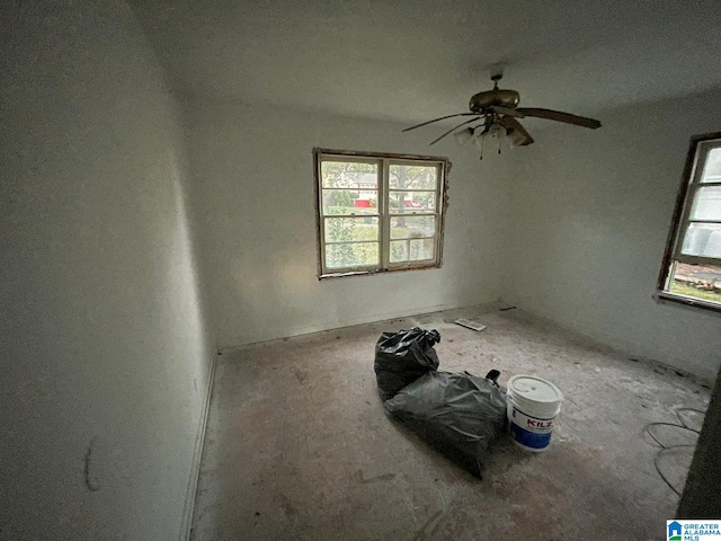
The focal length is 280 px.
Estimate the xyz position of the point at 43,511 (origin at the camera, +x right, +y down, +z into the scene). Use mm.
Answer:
(-563, 427, 502)

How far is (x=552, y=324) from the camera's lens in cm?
359

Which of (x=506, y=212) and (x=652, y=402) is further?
(x=506, y=212)

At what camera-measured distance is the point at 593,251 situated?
316 cm

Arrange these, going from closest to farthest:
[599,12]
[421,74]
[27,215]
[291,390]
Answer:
1. [27,215]
2. [599,12]
3. [421,74]
4. [291,390]

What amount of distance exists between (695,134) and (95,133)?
3966 mm

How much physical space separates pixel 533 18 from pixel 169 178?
2.18 m

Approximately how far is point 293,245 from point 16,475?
268cm

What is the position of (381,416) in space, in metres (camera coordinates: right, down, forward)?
(0.15, 1.05, 2.04)

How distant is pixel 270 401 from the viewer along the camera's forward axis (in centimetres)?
221

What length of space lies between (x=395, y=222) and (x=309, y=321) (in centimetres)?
160

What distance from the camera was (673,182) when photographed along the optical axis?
99.0 inches

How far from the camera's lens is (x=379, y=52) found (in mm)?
1668

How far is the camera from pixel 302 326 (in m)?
3.30

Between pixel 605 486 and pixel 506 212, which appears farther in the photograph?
pixel 506 212

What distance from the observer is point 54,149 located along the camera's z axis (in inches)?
25.4

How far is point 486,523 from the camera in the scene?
1364 mm

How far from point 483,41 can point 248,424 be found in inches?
110

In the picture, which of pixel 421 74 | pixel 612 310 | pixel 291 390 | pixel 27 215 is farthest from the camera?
pixel 612 310

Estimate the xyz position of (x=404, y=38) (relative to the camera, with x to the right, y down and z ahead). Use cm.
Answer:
(24, -125, 153)

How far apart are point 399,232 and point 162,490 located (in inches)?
121

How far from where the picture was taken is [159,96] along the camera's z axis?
5.57 feet
